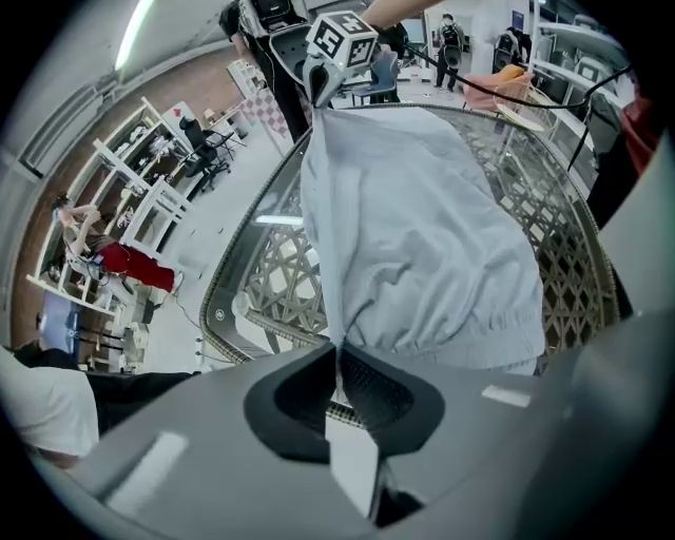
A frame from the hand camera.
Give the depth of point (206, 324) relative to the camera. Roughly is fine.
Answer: I'd estimate 18 cm.
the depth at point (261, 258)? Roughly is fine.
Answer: It's about 21 cm away.
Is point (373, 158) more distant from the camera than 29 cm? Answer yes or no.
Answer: no
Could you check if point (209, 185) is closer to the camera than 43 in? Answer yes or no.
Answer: no
